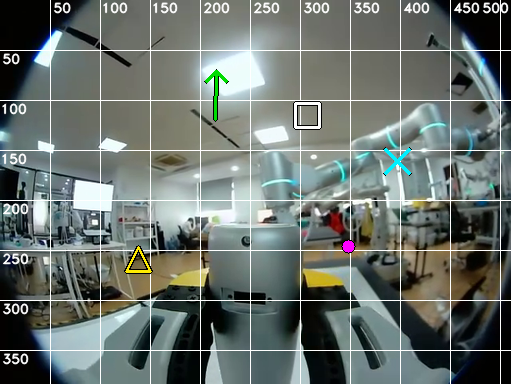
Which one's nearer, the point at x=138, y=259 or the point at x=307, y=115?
the point at x=307, y=115
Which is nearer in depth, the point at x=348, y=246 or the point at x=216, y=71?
the point at x=216, y=71
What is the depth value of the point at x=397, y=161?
4.10 m
